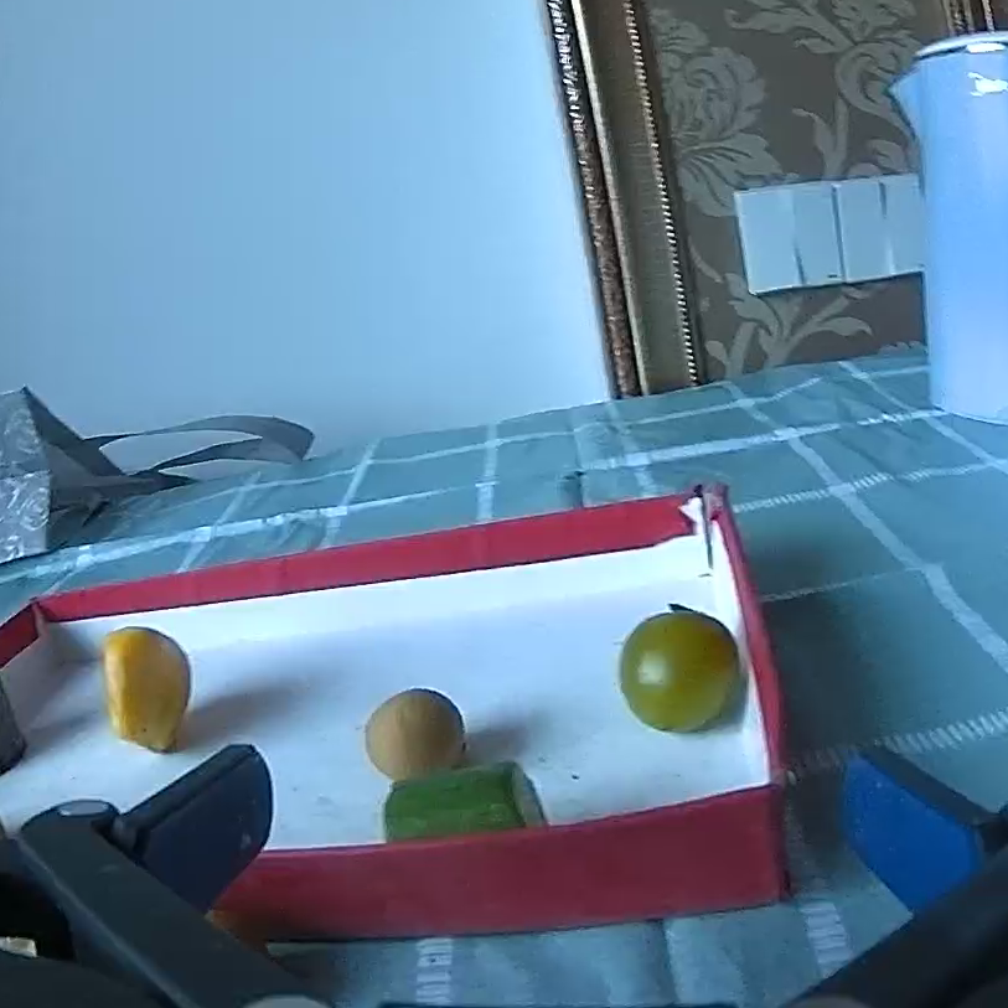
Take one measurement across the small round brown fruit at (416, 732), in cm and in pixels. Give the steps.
True span ≈ 2.9 cm
Opposite edges: (365, 742), (463, 724)
Span in pixels = sqrt((463 - 365)^2 + (742 - 724)^2) = 100 px
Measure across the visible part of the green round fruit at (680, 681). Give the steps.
True span ≈ 3.5 cm
Opposite edges: (680, 608), (680, 730)
Span in pixels = 730 - 608 = 122 px
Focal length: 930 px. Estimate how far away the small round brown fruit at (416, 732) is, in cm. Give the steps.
Distance from the camera = focal length * true span / span in pixels = 930 * 2.9 / 100 = 27.0 cm
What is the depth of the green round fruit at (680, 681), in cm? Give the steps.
Distance from the camera = focal length * true span / span in pixels = 930 * 3.5 / 122 = 26.7 cm
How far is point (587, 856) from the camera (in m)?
0.189
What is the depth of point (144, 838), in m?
0.094
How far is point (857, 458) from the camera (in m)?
0.481
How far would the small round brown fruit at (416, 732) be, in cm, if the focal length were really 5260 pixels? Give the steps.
Distance from the camera = focal length * true span / span in pixels = 5260 * 2.9 / 100 = 152.5 cm
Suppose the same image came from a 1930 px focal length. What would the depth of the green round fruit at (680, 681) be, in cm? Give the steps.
Distance from the camera = focal length * true span / span in pixels = 1930 * 3.5 / 122 = 55.4 cm
